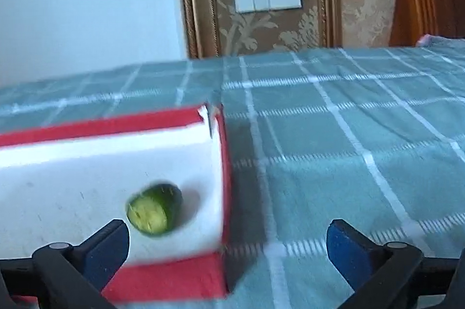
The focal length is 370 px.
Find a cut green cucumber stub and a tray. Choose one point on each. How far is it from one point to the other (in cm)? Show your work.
Cut green cucumber stub: at (152, 210), depth ≈ 21.8 cm
Tray: at (13, 192), depth ≈ 28.0 cm
Offset across the image ≈ 14.3 cm
Depth offset = 28.0 − 21.8 = 6.2 cm
Distance = √(offset across the image² + depth offset²) = √(14.3² + 6.2²) = 15.6 cm
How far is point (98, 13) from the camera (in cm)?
83.5
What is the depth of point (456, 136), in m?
0.305
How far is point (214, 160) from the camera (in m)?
0.300
